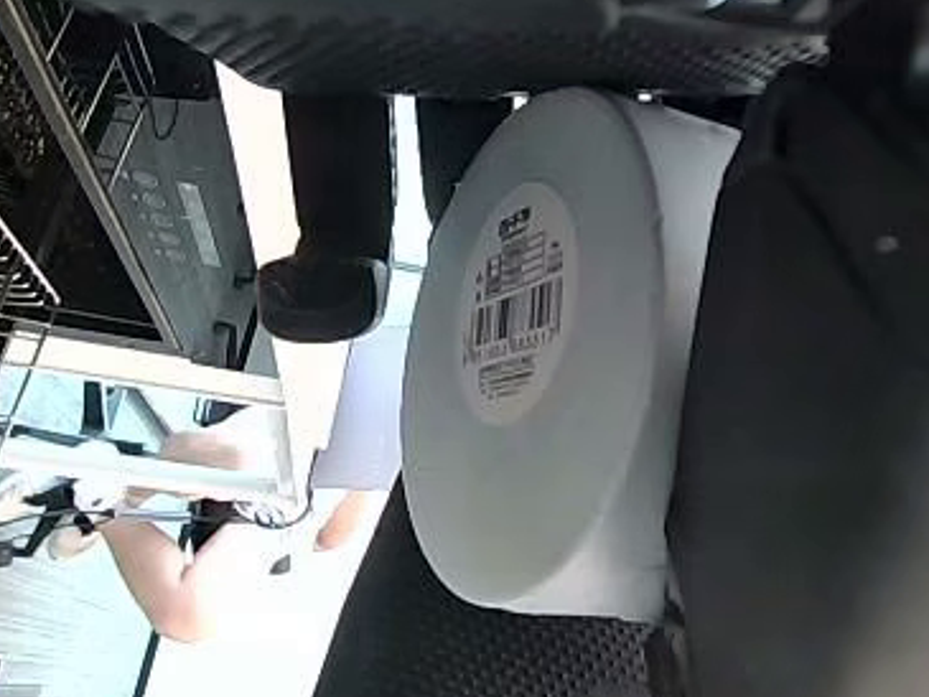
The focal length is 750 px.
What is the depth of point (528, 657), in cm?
13.6
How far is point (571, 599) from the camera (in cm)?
7.4
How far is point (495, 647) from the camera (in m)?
0.136
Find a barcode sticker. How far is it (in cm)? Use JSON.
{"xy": [520, 268], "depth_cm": 9.1}
